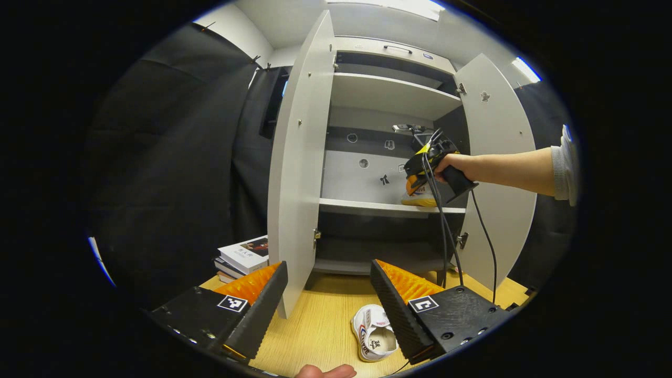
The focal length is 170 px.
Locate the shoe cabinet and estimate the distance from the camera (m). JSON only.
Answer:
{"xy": [388, 94], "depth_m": 0.521}

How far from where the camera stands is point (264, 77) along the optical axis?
87.4 cm

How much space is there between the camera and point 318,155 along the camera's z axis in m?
0.367

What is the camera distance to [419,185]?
38.9cm

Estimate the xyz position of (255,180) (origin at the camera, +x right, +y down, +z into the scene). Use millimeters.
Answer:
(-420, -63, 829)

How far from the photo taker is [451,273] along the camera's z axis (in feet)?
1.611

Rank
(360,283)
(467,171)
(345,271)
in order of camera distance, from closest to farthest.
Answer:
1. (467,171)
2. (345,271)
3. (360,283)

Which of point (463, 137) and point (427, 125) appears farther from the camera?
point (427, 125)

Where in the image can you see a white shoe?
(373, 333)

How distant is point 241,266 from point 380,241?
520 millimetres

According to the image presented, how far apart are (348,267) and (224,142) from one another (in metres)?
0.902

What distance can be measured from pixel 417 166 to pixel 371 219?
377 mm

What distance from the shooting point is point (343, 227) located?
27.06 inches

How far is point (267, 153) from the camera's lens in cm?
82.1

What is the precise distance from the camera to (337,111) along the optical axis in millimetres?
680

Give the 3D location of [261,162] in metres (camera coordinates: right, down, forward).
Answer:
(-0.386, -0.171, 0.822)

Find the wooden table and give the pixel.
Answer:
(320, 320)

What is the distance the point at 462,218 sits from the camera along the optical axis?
16.43 inches

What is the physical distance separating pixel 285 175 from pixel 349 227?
0.549 metres

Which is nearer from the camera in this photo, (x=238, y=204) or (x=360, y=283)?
(x=360, y=283)
